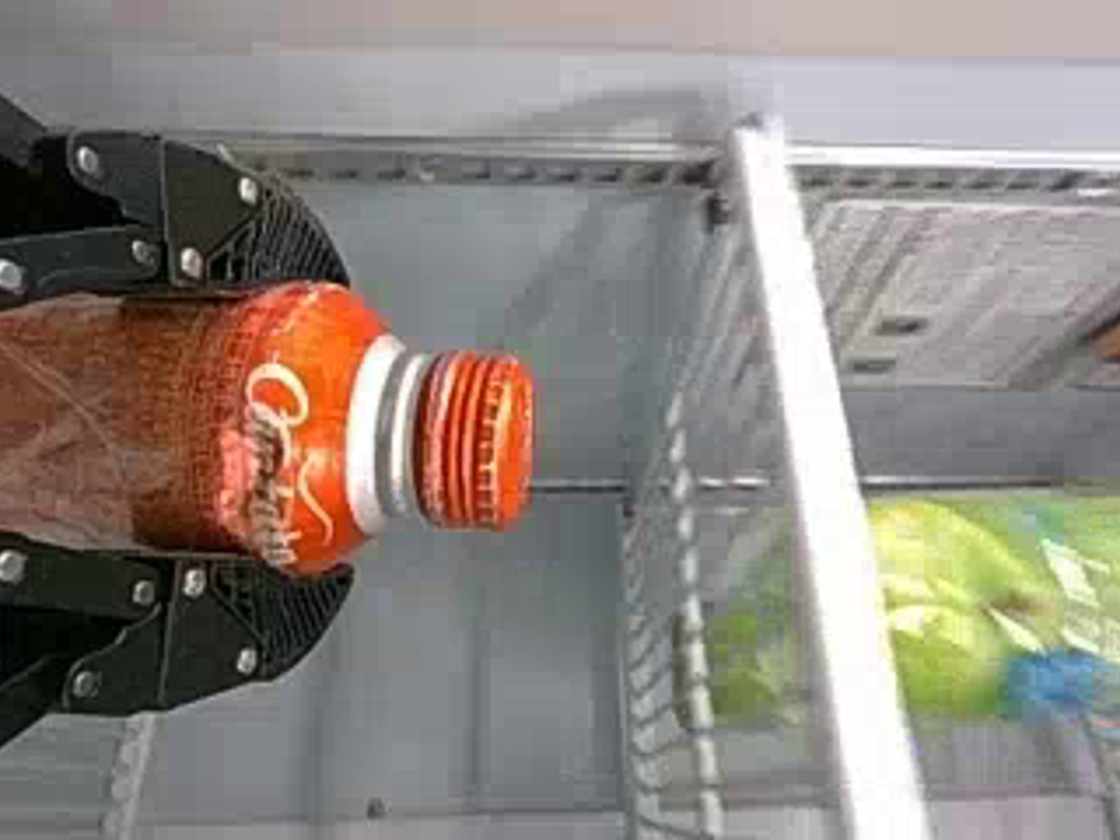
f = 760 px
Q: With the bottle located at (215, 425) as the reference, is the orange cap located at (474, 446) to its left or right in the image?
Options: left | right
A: right
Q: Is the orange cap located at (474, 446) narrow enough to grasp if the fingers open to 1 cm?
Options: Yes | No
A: No
